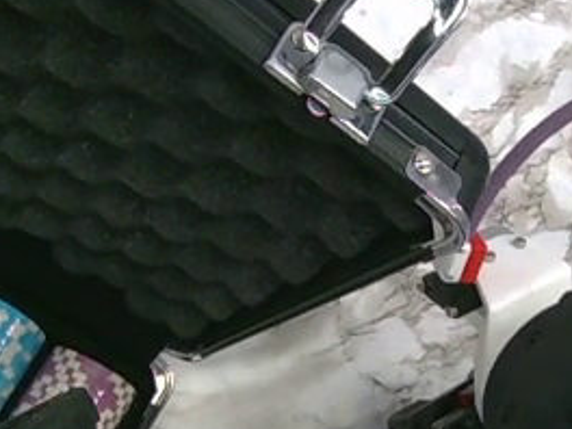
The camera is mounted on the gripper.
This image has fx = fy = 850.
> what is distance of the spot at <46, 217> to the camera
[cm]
Close to 33.7 cm.
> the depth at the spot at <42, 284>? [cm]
The depth is 35.6 cm.
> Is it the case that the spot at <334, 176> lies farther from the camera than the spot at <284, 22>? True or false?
true
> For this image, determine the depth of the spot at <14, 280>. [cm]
35.3 cm.
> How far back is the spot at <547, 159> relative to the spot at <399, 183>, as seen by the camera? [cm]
By about 34.4 cm.
